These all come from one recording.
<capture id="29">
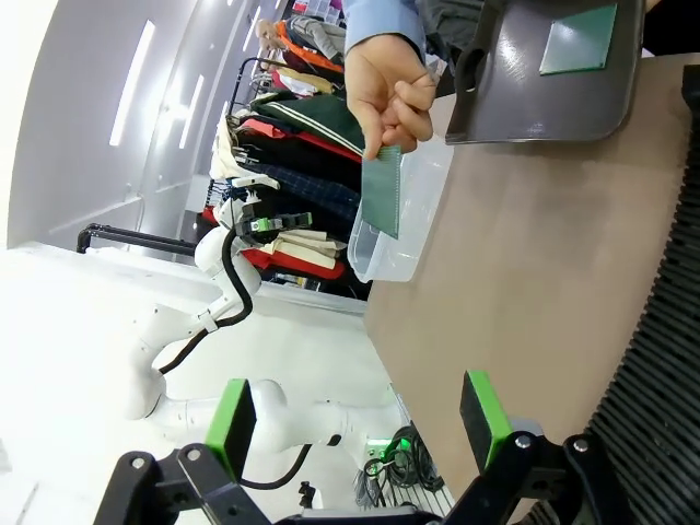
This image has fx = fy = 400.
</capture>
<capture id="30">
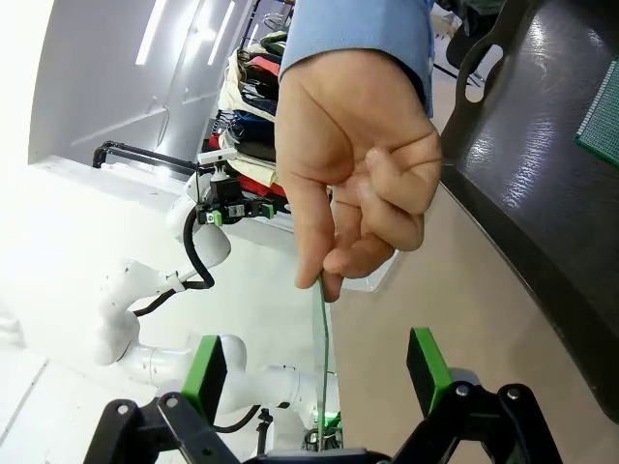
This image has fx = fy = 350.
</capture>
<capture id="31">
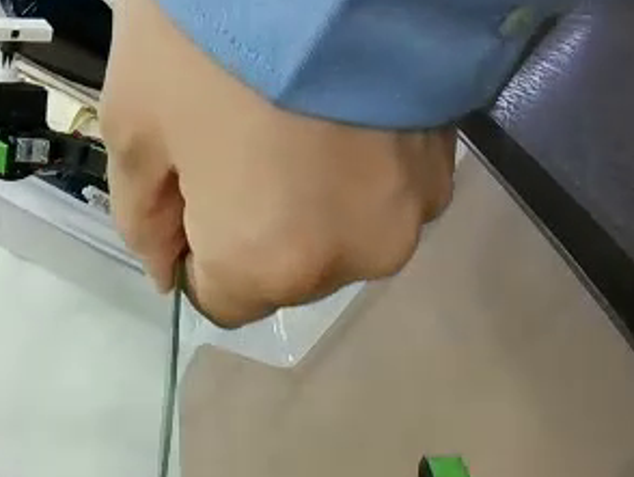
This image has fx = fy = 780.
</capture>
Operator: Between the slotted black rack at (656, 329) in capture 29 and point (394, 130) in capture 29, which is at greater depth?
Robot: point (394, 130) in capture 29
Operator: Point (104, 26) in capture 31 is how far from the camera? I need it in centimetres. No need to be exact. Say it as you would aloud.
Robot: one hundred seventy-two centimetres
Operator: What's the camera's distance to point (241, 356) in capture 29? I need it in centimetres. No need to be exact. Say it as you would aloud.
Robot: one hundred ninety-eight centimetres
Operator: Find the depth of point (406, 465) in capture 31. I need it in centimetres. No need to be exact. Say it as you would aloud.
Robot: forty-eight centimetres
